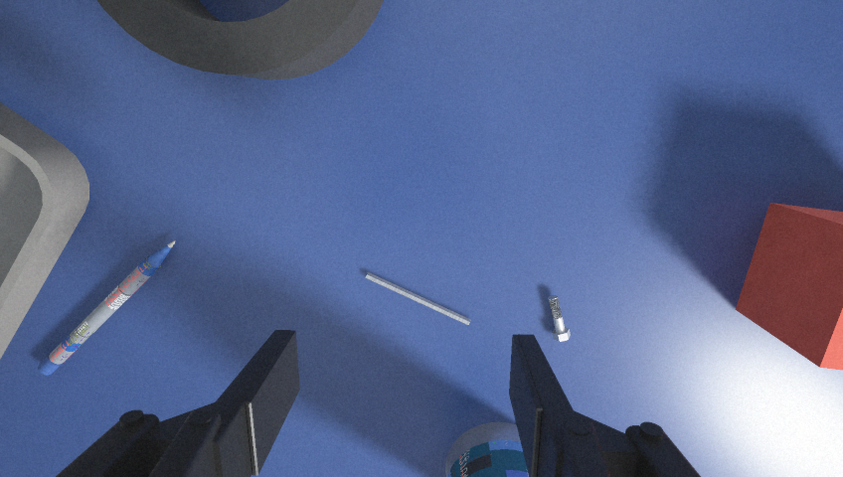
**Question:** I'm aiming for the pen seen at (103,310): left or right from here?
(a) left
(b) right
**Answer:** (a) left

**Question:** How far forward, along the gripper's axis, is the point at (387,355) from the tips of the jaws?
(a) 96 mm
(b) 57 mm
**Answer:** (a) 96 mm

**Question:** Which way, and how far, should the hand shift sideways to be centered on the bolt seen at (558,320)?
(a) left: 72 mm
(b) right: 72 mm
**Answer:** (b) right: 72 mm

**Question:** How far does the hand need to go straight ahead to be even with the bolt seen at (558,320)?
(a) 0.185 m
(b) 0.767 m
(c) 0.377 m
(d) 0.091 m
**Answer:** (d) 0.091 m

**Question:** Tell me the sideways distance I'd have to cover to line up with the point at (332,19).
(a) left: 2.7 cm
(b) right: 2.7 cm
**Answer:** (a) left: 2.7 cm

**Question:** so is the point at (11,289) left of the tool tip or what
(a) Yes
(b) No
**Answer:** (a) Yes

